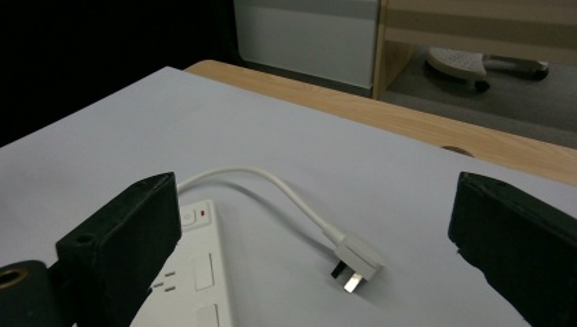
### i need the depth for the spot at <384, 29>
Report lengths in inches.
51.8 inches

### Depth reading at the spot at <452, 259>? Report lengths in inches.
9.6 inches

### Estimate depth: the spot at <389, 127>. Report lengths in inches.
16.4 inches

